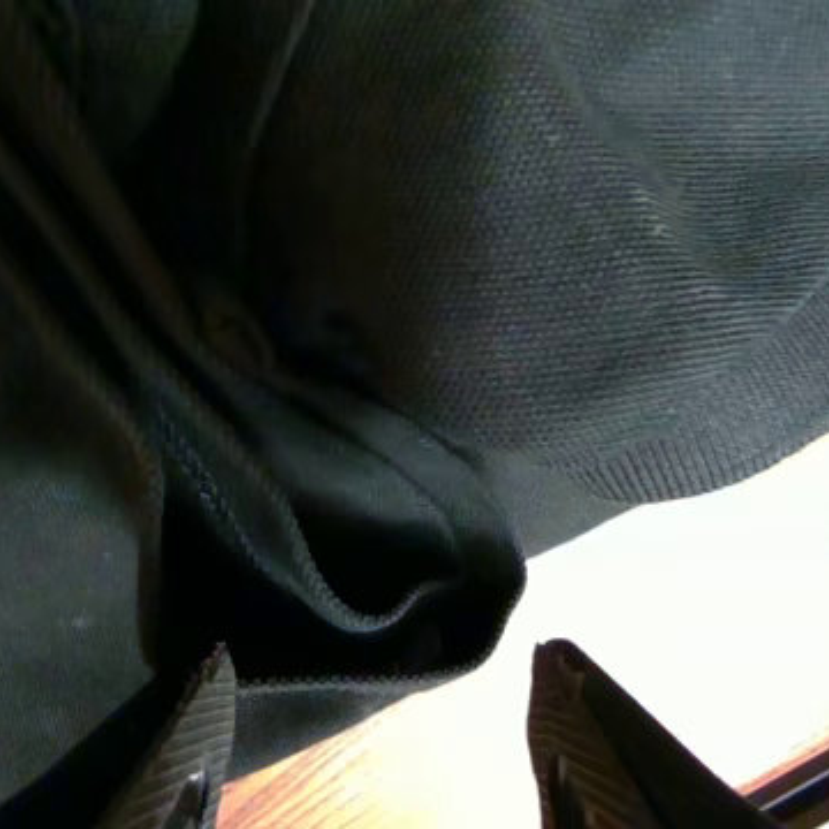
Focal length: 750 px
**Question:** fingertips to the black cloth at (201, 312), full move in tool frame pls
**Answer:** left: 22 mm, up: 42 mm, forward: 20 mm

